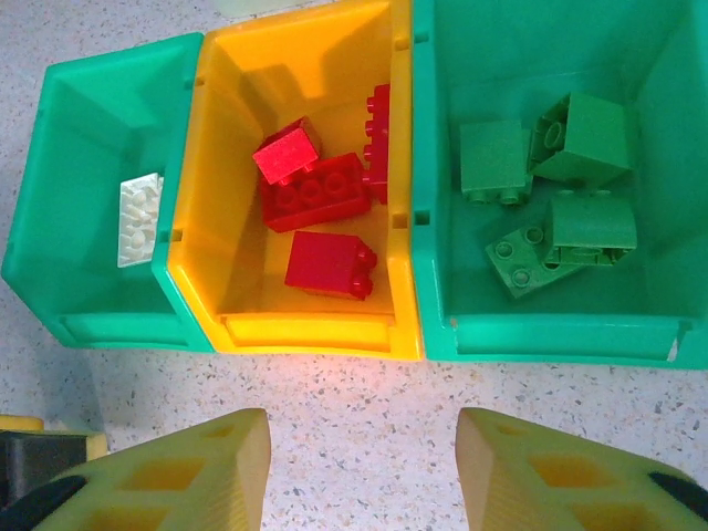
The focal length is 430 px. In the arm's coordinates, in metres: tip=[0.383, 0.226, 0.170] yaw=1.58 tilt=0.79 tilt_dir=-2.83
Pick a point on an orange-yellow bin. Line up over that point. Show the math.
Orange-yellow bin: pixel (237, 66)
Where the gripper would land: (444, 410)
Gap right in the picture ≈ -0.100 m
Gap up in the picture ≈ 0.195 m
Picture right, in the arm's axes = (cos(yaw), sin(yaw)) = (cos(1.58), sin(1.58)) = (-0.009, 1.000)
Picture up, in the arm's axes = (-sin(yaw), cos(yaw)) = (-1.000, -0.009)
Move = gap right * picture right + gap up * picture up = -0.100 * (-0.009, 1.000) + 0.195 * (-1.000, -0.009) = (-0.194, -0.102) m
Target = tip + move = (0.383, 0.226) + (-0.194, -0.102) = (0.189, 0.124) m
Length of the move = sqrt((-0.194)^2 + (-0.102)^2) = 0.219 m
Already lined up (within 0.02 m)? 0.219 >= 0.02, so no
